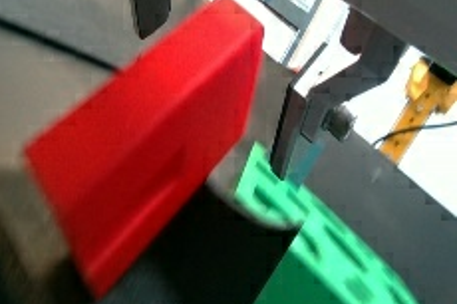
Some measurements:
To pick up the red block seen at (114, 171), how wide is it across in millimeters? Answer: 95 mm
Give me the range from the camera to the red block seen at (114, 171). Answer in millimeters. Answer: 98 mm
